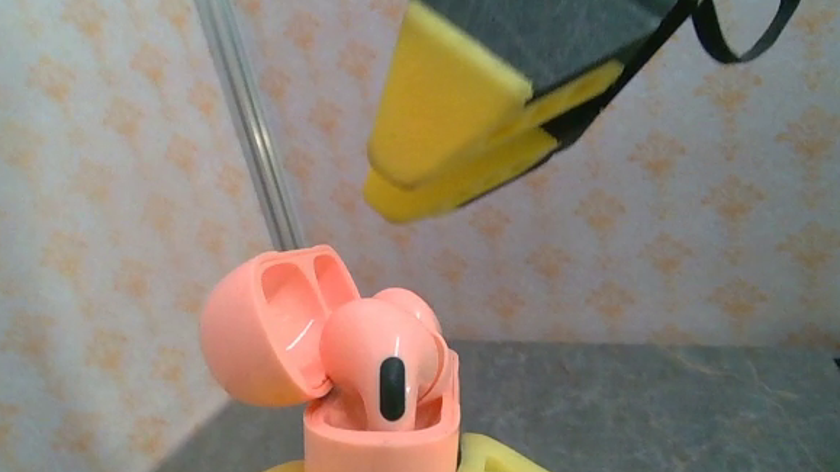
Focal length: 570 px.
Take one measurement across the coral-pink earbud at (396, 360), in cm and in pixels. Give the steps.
Actual size ≈ 1.8 cm
Edge pixels: (333, 382), (444, 344)
Size in pixels = √((444 − 333)² + (382 − 344)²) = 117 px
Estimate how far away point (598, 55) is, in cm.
12.4
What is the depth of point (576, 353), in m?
0.710
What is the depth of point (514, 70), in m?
0.123
